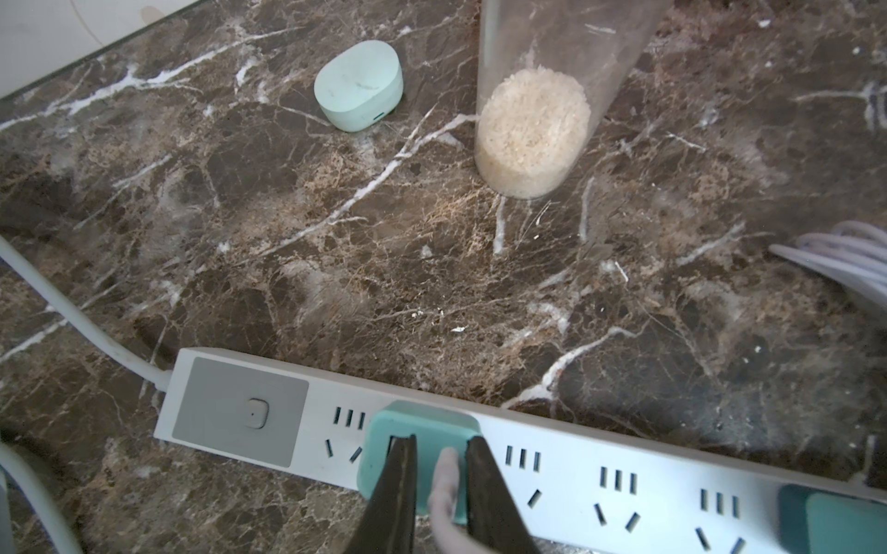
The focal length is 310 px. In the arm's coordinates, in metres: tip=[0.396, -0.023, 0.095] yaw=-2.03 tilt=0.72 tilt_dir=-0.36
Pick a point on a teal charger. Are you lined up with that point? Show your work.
Teal charger: pixel (441, 428)
Going straight down, the gripper lands at: (440, 451)
Gap right in the picture ≈ 0.000 m
Gap up in the picture ≈ 0.006 m
Picture right, in the arm's axes = (cos(yaw), sin(yaw)) = (cos(-2.03), sin(-2.03)) = (-0.443, -0.896)
Picture up, in the arm's axes = (-sin(yaw), cos(yaw)) = (0.896, -0.443)
Move = gap right × picture right + gap up × picture up = 0.000 × (-0.443, -0.896) + 0.006 × (0.896, -0.443) = (0.005, -0.003) m
Target = tip + move = (0.396, -0.023) + (0.005, -0.003) = (0.401, -0.026) m
Length of the move = √(0.005² + (-0.003)²) = 0.006 m
Lined up (within 0.02 m)? 0.006 < 0.02, so yes
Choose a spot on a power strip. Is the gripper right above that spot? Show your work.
Power strip: pixel (614, 493)
Going straight down, the gripper lands at: (440, 451)
Gap right in the picture ≈ 0.072 m
Gap up in the picture ≈ -0.028 m
Picture right, in the arm's axes = (cos(yaw), sin(yaw)) = (cos(-2.03), sin(-2.03)) = (-0.443, -0.896)
Picture up, in the arm's axes = (-sin(yaw), cos(yaw)) = (0.896, -0.443)
Move = gap right × picture right + gap up × picture up = 0.072 × (-0.443, -0.896) + (-0.028) × (0.896, -0.443) = (-0.057, -0.052) m
Target = tip + move = (0.396, -0.023) + (-0.057, -0.052) = (0.339, -0.075) m
Length of the move = √((-0.057)² + (-0.052)²) = 0.077 m
Lined up (within 0.02 m)? 0.077 ≥ 0.02, so no
